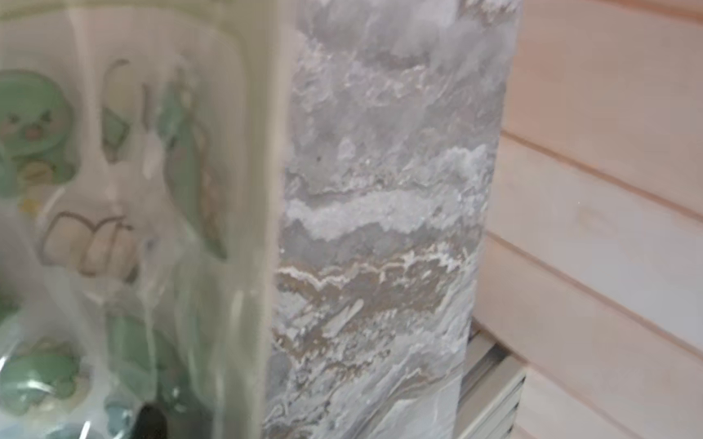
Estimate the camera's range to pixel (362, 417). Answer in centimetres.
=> 21.6 cm.
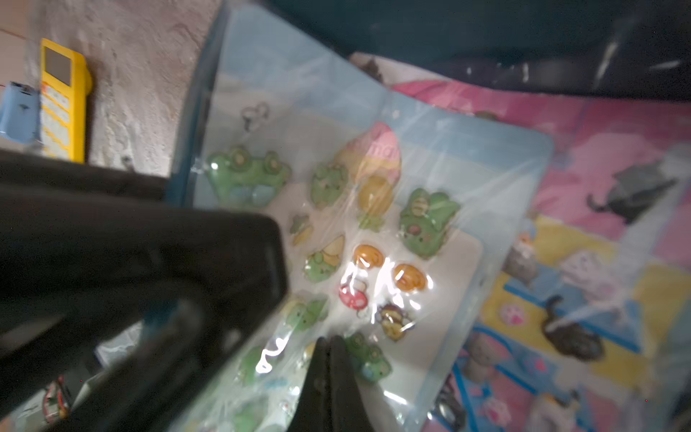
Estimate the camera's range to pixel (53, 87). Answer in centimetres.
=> 23.0 cm.
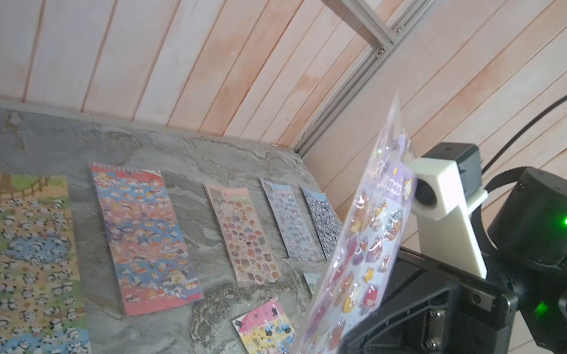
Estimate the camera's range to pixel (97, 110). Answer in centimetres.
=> 57.1 cm.
